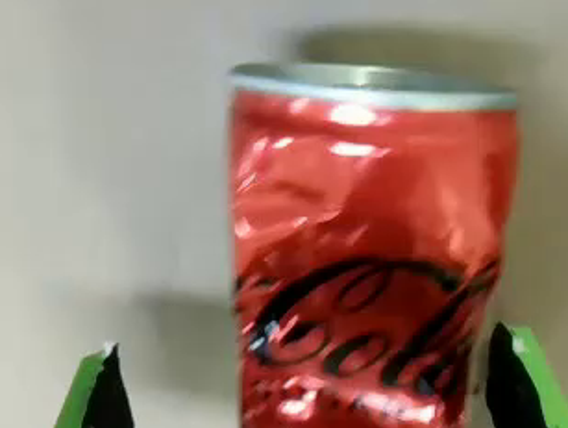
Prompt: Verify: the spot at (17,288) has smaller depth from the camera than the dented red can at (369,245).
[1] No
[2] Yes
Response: 1

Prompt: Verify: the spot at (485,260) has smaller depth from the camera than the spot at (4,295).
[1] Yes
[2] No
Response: 1

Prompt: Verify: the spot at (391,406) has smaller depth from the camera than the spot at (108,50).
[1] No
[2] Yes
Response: 2

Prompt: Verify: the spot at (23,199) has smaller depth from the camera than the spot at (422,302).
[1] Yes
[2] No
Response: 2

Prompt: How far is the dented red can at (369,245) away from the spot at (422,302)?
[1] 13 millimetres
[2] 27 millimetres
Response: 1

